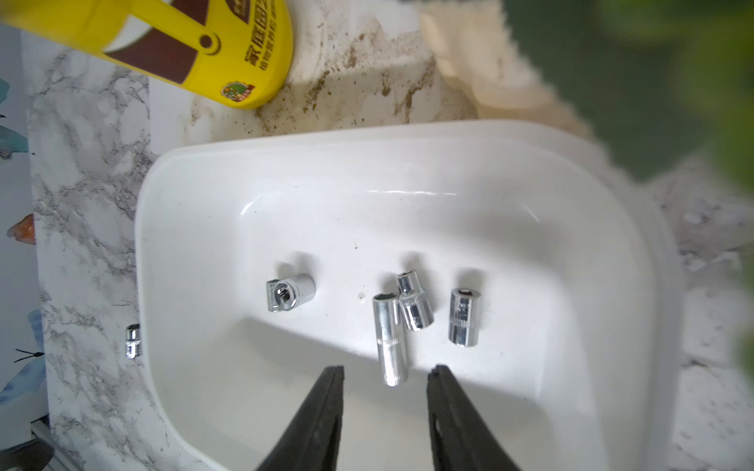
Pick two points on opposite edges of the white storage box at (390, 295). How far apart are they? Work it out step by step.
Actual span ≈ 24.3 cm
Endpoints: (138, 295), (683, 295)
Span in pixels = 683 - 138 = 545 px
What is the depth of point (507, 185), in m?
0.122
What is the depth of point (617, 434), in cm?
8.0
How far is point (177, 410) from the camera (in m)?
0.165
